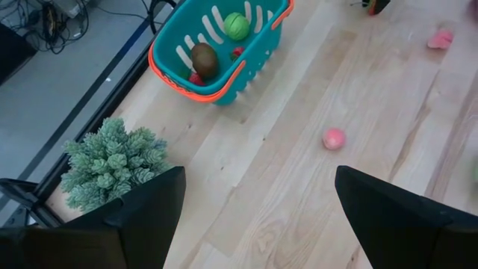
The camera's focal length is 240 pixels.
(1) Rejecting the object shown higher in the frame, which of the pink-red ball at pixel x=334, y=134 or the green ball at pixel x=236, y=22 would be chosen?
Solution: The pink-red ball
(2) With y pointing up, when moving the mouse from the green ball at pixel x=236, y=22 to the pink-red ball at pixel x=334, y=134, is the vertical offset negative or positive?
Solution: Negative
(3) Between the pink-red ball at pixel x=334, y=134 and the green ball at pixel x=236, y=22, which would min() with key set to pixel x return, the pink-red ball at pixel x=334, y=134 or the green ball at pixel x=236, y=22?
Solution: The green ball
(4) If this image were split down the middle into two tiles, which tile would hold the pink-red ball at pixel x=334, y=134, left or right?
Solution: Right
